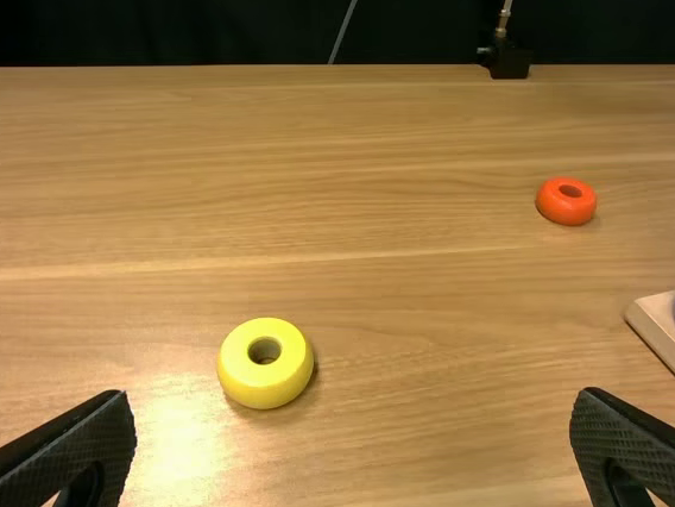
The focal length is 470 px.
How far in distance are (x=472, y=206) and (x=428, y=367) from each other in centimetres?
15.9

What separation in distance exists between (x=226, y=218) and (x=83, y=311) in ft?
0.372

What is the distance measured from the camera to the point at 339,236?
13.04 inches

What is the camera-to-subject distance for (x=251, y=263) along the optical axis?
1.009 feet

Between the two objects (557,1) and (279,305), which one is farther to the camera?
(557,1)

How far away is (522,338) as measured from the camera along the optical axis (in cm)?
26.6

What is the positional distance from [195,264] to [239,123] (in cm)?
20.1

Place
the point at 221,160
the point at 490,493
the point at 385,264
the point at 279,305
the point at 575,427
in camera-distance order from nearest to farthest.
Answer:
the point at 575,427 < the point at 490,493 < the point at 279,305 < the point at 385,264 < the point at 221,160

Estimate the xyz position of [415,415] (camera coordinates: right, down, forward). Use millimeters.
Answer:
(39, 80, 229)

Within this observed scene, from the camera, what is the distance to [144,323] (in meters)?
0.268

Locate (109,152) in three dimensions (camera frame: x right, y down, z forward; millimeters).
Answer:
(-197, -87, 405)

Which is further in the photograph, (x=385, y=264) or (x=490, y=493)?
(x=385, y=264)

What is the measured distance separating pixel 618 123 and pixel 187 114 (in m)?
0.447

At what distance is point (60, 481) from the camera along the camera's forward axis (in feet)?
0.204

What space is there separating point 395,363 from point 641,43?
0.629 m

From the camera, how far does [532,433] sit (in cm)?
22.3

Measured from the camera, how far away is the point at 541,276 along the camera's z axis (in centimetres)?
30.6

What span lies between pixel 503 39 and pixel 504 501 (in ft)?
1.776

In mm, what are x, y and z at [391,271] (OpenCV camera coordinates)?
(36, 12, 305)

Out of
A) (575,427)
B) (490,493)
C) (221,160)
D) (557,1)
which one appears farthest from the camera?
(557,1)

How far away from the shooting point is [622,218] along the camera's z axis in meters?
0.356

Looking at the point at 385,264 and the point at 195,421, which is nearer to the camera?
the point at 195,421

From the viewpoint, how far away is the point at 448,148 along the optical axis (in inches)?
16.89
